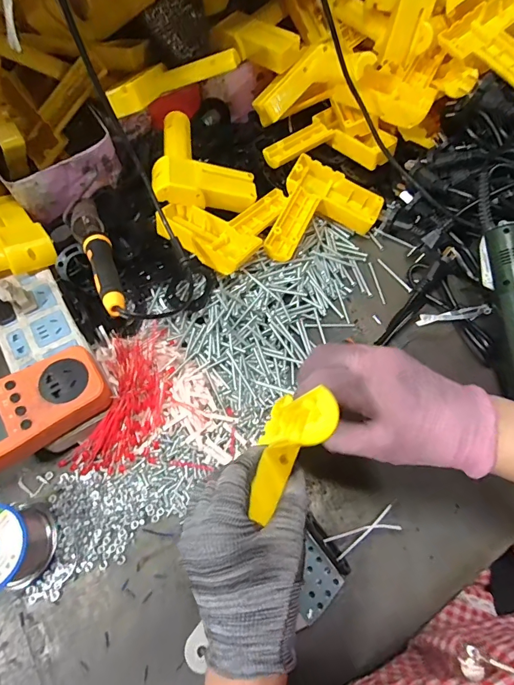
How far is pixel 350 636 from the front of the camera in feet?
1.128

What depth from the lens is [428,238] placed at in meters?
0.463

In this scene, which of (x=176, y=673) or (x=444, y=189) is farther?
(x=444, y=189)

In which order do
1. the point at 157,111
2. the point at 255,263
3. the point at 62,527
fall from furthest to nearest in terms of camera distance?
the point at 157,111
the point at 255,263
the point at 62,527

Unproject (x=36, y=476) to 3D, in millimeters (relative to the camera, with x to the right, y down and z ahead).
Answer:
(-212, 129, 378)

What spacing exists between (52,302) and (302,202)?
0.306 metres

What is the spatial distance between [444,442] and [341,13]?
0.581 meters

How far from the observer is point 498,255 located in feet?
1.330

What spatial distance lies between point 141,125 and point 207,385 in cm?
35.3

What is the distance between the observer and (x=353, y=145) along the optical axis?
512mm

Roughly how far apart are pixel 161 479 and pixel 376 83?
52.3 cm

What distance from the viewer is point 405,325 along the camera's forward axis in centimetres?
44.8

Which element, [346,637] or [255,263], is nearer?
[346,637]

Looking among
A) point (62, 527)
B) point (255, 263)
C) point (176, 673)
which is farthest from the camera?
point (255, 263)

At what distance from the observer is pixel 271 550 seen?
250 millimetres

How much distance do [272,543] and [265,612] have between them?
0.037m

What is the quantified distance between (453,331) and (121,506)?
39.0 centimetres

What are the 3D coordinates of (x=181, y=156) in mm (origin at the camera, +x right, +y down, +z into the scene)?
(-85, -209, 444)

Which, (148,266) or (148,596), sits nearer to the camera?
(148,596)

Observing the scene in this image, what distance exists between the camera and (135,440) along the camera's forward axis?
1.230 ft

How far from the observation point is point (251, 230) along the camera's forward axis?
17.43 inches

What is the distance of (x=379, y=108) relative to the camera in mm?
472

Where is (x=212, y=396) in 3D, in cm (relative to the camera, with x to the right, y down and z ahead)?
(-4.5, 5.5, 39.8)
